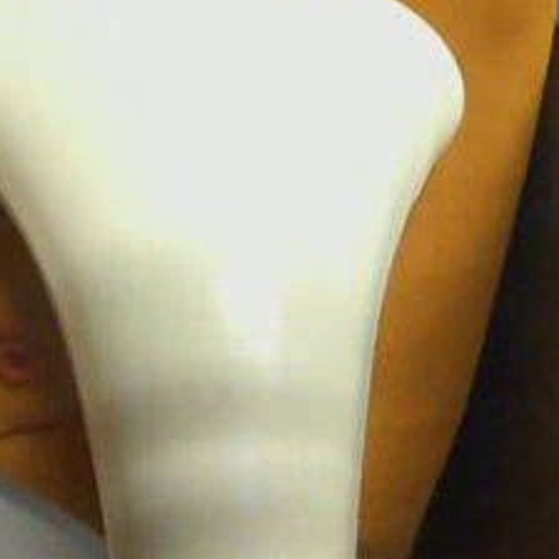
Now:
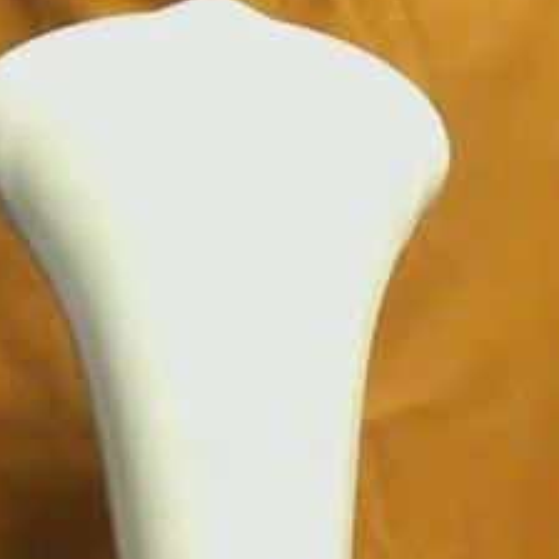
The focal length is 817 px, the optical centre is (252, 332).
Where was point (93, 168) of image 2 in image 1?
moved
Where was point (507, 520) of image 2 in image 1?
out of view
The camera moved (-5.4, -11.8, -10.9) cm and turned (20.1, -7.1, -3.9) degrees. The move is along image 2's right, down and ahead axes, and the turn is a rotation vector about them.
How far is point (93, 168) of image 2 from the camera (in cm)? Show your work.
In image 1: it moved, so can't triangulate
Depth by eye ≈ 11.9 cm
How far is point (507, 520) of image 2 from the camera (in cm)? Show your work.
In image 1: out of view, so can't triangulate
Depth by eye ≈ 27.8 cm
